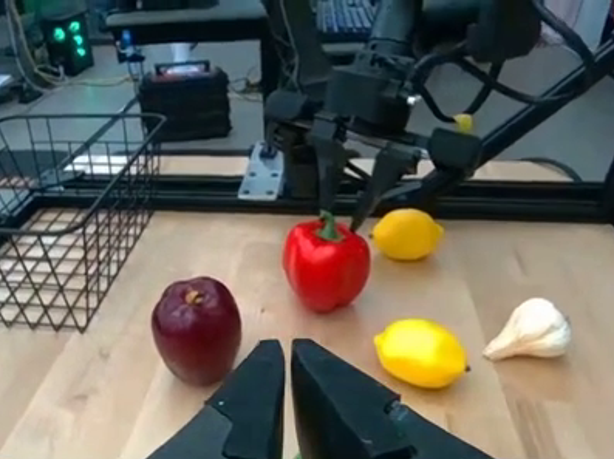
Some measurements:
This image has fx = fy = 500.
The camera sees the lemon at (418, 350) at a depth of fifteen inches.
A gripper closing on the red pepper at (325, 254) needs an opening of about three inches.
The segment joining the lemon at (418, 350) and the red pepper at (325, 254) has a length of four inches.
Along the camera's viewing axis, the red pepper at (325, 254) is seventeen inches out.
